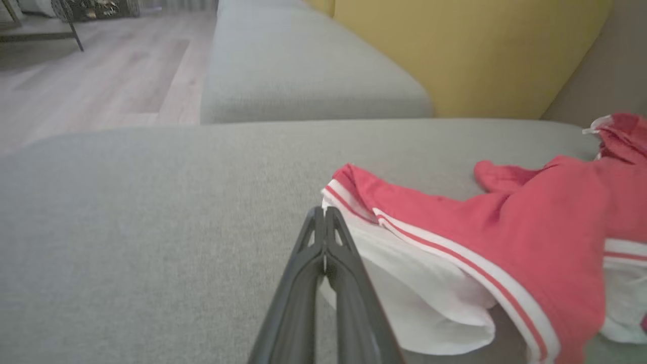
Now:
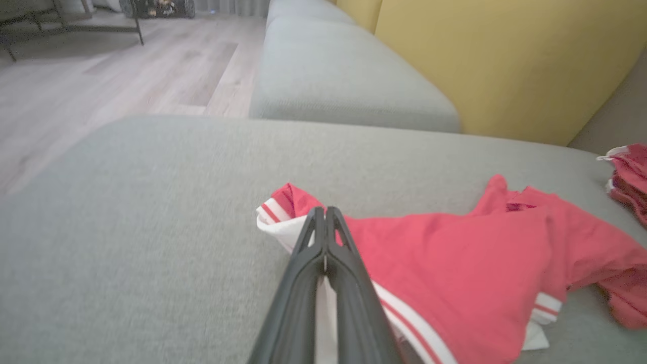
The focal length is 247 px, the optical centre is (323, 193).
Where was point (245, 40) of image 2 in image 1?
[197, 36]
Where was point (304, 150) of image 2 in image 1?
[258, 159]
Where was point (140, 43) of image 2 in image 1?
[80, 49]
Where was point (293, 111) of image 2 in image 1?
[250, 110]
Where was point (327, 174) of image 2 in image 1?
[288, 187]
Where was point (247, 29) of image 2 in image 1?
[199, 24]
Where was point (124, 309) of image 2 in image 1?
out of view
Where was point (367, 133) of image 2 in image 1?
[333, 128]
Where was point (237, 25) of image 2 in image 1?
[188, 20]
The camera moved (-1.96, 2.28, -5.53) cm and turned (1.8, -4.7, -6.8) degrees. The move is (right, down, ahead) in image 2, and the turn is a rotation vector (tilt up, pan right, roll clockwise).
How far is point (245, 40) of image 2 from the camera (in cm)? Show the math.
Same point in image 1: (197, 36)
Lens distortion: small
Corrected for the turn = (197, 36) rotated by (-1.8, 4.7, 6.8) degrees = (241, 40)
Parallax in x = 241 − 245 = -4 px, too small to triangulate
Estimated depth ≈ 215.8 cm
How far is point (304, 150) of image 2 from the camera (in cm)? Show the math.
Same point in image 1: (258, 159)
Lens distortion: small
Corrected for the turn = (258, 159) rotated by (-1.8, 4.7, 6.8) degrees = (283, 161)
Parallax in x = 283 − 304 = -21 px
Pixels from centre = 283 − 323 = -40 px
Depth = (focal length × move right − pixels from centre × move ahead) / parallax = (247 × (-1.96) − (-40) × (-5.53)) / (-21) = (-484.12 − 221.2) / (-21) = -705.32 / (-21) = 33.6 cm
